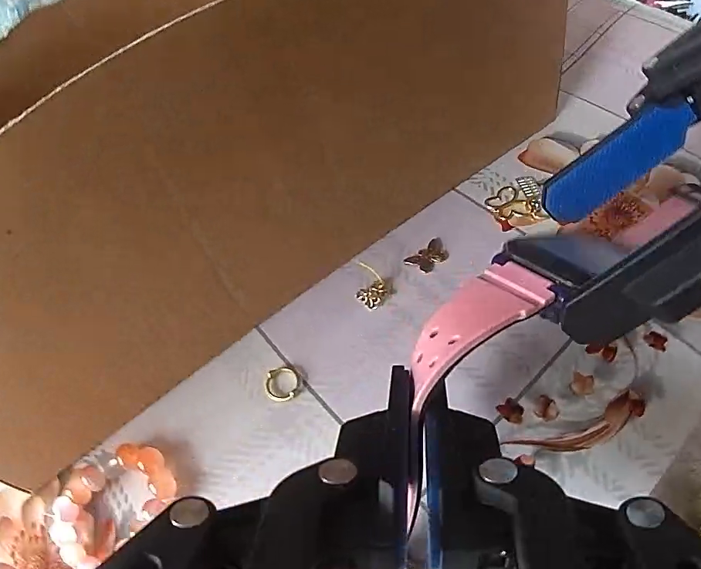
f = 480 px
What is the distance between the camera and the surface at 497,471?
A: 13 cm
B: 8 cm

B

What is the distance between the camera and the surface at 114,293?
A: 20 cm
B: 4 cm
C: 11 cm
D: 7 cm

C

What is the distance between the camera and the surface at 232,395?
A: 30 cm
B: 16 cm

B

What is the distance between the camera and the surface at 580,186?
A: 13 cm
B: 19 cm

A

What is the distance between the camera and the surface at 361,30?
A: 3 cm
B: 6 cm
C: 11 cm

C

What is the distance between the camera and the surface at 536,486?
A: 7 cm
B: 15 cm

A

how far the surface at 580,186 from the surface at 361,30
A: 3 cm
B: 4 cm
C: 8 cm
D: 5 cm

C

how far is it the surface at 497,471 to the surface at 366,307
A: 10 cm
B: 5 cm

A

